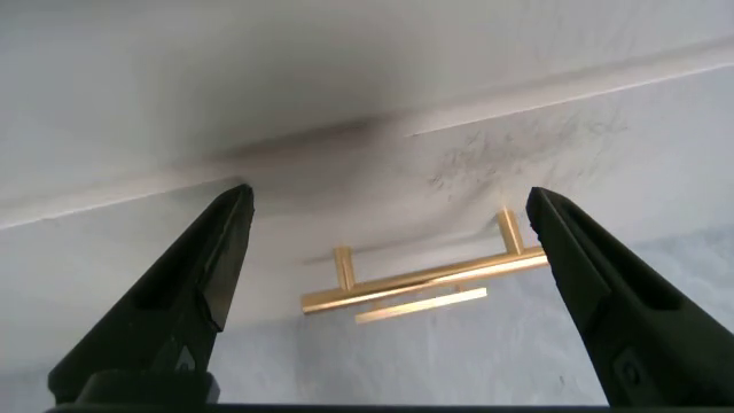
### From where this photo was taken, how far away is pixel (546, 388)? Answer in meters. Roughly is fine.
0.58 meters.

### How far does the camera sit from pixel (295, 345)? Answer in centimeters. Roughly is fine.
64 centimeters.

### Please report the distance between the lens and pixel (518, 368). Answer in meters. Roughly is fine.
0.59 meters.

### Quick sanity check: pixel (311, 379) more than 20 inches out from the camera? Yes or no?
Yes.

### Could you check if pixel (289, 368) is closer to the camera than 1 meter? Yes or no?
Yes.

